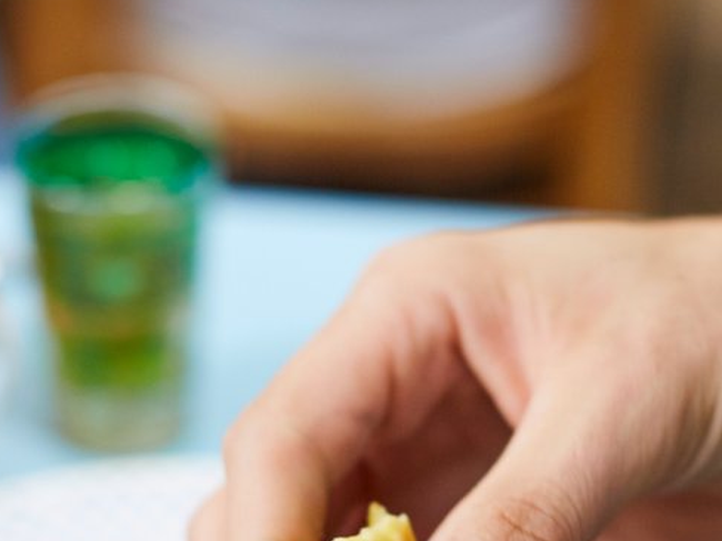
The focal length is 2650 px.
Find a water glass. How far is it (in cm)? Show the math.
Position in the image: (119, 247)
Endpoints: (119, 77), (119, 450)
Span in the image = 450 - 77 = 373 px
Real span ≈ 9.3 cm
Distance = focal length * real span / span in the image = 2650 * 9.3 / 373 = 66.1 cm
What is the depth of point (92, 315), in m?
0.656
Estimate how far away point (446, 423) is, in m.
0.566
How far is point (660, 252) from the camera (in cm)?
55.0
